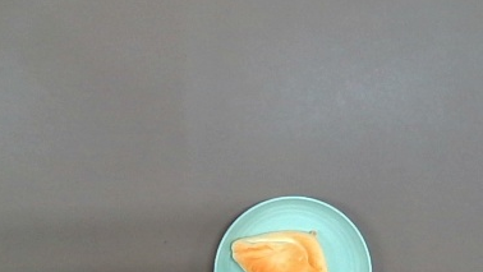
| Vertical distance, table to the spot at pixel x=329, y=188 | 0 millimeters |
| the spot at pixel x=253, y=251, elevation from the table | 29 millimeters |
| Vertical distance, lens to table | 639 millimeters |
